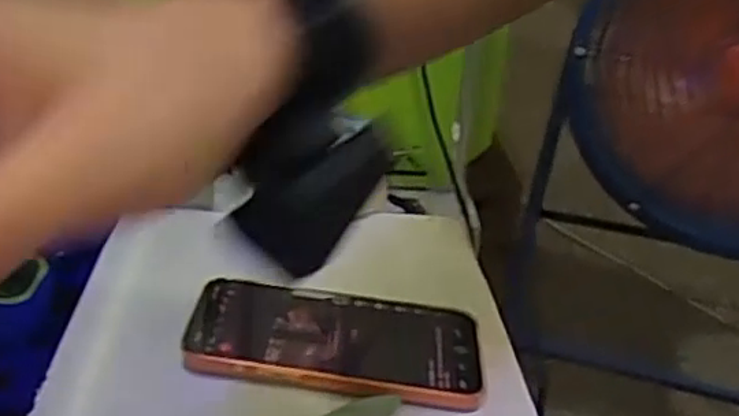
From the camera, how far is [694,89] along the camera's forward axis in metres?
1.342

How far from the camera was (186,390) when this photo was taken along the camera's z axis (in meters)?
0.433

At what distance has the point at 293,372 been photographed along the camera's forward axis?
0.428 meters

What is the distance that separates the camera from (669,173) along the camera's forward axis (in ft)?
4.428

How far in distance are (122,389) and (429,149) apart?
1.112 feet

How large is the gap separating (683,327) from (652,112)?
562 mm

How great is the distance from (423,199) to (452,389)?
0.909 ft

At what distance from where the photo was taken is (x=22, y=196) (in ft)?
0.559

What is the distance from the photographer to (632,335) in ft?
5.478

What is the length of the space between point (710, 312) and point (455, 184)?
1.294m

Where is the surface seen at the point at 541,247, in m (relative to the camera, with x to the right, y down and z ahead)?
(0.350, 0.079, 1.763)

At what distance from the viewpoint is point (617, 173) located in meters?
1.328

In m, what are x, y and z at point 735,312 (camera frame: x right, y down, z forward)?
(0.750, 0.214, 1.821)

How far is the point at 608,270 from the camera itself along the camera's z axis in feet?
5.889

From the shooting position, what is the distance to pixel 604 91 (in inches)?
53.50

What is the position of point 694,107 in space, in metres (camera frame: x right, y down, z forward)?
(0.503, -0.162, 1.344)

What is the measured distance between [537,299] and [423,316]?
1252 millimetres
